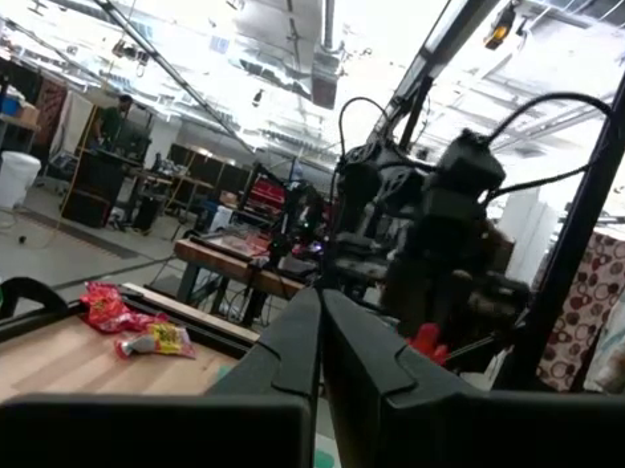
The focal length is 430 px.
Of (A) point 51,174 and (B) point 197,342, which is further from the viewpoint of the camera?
(A) point 51,174

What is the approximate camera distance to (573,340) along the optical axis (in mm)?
3302

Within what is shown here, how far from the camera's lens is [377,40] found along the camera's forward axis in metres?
4.191

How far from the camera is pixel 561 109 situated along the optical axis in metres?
4.215

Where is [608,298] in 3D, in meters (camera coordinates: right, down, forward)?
(2.110, 0.466, 3.194)

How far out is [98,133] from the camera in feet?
17.117

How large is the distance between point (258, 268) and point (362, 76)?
364.8cm

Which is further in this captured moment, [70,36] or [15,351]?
[70,36]

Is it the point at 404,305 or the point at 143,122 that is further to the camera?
the point at 143,122

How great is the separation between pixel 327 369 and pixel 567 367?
3802 mm

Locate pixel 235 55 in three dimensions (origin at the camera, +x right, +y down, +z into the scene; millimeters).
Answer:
(-967, -2231, 5306)

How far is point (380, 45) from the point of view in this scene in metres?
4.282

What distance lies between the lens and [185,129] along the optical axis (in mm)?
5679

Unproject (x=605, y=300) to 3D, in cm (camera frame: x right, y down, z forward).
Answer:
(210.1, 47.8, 320.9)

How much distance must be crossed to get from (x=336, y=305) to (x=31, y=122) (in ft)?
19.875

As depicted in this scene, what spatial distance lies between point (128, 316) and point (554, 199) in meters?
4.503

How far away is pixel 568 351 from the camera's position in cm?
329.7

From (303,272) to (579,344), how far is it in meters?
2.429

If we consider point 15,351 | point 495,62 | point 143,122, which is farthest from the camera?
point 143,122

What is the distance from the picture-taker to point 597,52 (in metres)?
3.174

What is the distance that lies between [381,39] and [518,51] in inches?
49.72

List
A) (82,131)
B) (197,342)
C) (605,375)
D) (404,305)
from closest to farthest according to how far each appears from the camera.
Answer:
(404,305) → (197,342) → (605,375) → (82,131)

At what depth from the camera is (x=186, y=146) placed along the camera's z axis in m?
5.677
